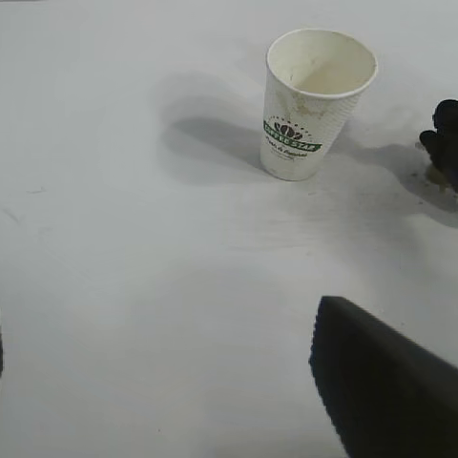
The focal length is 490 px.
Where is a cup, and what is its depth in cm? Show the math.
Position in the image: (322, 71)
Endpoints: (261, 160), (339, 33)
Span in pixels = sqrt((339 - 261)**2 + (160 - 33)**2) = 149 px
Real span ~ 12.6 cm
Distance = focal length * real span / span in pixels = 490 * 12.6 / 149 = 41.4 cm
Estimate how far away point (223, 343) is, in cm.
37.0
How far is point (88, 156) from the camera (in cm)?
48.8
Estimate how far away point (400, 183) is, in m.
0.46
